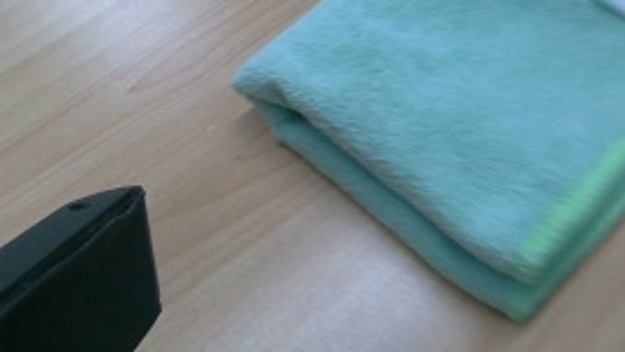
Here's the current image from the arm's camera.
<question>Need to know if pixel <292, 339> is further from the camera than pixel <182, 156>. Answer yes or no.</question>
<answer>no</answer>
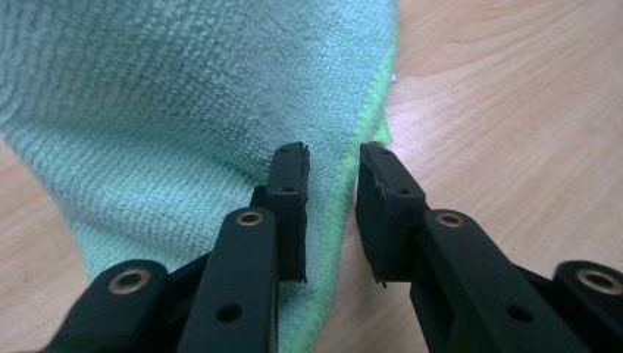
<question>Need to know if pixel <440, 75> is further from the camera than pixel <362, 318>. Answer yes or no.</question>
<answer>yes</answer>
